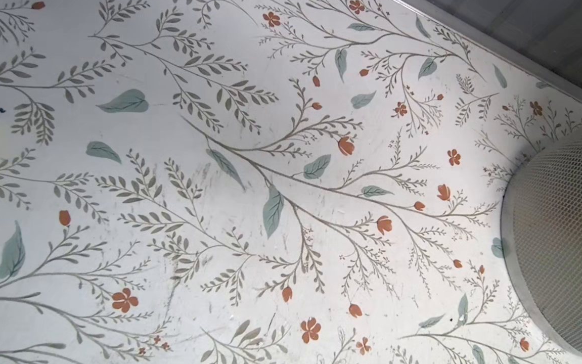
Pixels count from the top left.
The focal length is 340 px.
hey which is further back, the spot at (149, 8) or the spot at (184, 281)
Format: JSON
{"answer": "spot at (149, 8)"}

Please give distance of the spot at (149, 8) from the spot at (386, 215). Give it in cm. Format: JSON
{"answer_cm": 25.0}

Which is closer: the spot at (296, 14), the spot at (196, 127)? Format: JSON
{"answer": "spot at (196, 127)"}

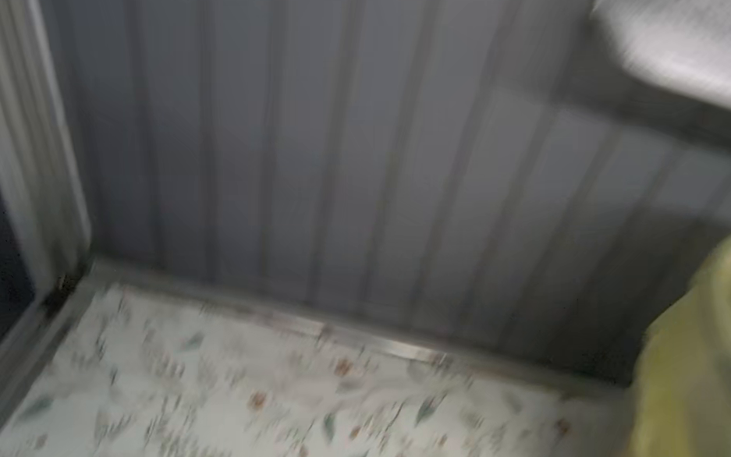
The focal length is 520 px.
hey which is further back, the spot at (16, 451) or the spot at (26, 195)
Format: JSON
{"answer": "spot at (26, 195)"}

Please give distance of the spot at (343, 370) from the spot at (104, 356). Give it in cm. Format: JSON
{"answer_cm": 22.3}

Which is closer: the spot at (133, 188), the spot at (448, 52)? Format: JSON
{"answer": "spot at (448, 52)"}

